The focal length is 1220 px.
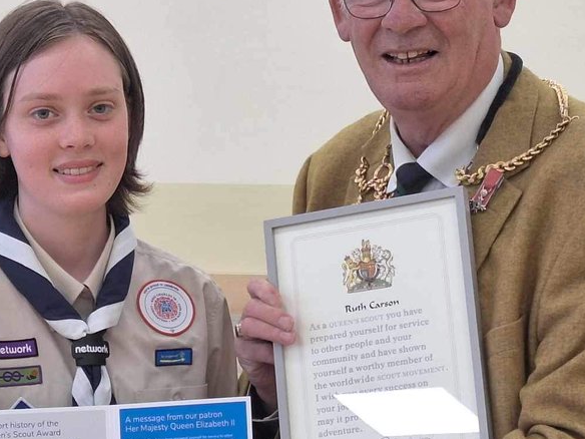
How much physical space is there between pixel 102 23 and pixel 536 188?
676 millimetres

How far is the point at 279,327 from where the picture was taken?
5.44ft

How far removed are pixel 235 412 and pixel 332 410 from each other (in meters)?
0.13

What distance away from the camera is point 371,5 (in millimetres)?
1752

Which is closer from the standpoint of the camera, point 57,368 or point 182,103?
point 57,368

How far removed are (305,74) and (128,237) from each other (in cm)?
577

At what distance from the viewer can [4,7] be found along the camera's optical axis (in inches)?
308

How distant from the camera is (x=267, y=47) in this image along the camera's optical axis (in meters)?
7.59

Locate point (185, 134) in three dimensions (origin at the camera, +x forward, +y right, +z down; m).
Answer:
(7.73, -0.67, -0.53)

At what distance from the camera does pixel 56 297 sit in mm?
1733

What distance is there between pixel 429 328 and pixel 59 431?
52cm

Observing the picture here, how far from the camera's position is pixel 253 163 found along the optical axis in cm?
768

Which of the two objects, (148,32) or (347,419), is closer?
(347,419)

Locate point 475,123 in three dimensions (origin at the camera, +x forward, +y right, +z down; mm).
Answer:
(1763, 261, -136)

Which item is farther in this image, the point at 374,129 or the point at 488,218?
the point at 374,129

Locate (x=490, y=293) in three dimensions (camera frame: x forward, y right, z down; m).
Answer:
(1.62, 0.26, 0.10)

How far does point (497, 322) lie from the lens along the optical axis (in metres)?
1.60

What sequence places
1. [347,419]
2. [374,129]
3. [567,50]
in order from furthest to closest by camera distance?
[567,50]
[374,129]
[347,419]

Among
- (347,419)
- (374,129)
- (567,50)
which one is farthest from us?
(567,50)

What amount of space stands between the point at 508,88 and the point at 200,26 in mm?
6033

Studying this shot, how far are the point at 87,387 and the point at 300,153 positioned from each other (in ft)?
19.4

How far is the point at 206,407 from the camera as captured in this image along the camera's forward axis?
5.45ft

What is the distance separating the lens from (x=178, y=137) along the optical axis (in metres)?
7.74
